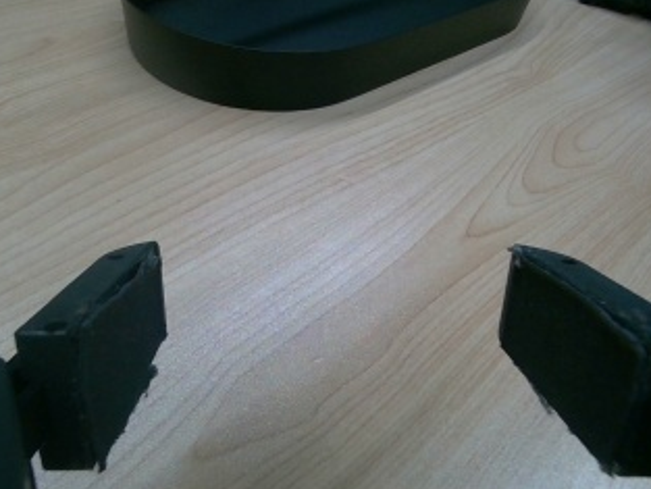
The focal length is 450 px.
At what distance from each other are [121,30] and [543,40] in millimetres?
272

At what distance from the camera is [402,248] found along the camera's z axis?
0.579 feet

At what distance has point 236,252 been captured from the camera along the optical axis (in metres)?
0.162

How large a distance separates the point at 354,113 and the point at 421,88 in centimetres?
4.9

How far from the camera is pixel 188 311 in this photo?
5.68 inches

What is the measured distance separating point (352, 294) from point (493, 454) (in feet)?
0.208

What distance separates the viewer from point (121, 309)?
0.240 ft

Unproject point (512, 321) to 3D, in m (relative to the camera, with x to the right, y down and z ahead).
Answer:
(0.037, 0.015, 0.093)

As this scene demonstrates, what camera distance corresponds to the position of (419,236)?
182 mm

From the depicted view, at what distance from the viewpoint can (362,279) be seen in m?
0.164

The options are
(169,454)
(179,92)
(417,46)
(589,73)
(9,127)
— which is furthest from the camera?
(589,73)

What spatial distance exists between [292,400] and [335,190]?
9.1 centimetres

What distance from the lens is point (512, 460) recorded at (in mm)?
132

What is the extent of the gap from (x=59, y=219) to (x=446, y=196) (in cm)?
15.5

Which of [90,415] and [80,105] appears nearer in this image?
[90,415]

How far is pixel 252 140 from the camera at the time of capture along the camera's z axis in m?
0.203

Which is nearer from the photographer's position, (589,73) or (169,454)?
(169,454)

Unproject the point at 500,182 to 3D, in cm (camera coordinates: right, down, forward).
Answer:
(7.9, -2.8, 21.1)

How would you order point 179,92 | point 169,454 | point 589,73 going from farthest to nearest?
point 589,73, point 179,92, point 169,454

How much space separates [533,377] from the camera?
8.7cm

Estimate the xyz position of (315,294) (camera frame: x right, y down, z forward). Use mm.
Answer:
(-4, 17, 157)

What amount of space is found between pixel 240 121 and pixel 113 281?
0.152 meters

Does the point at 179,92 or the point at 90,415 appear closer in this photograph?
the point at 90,415
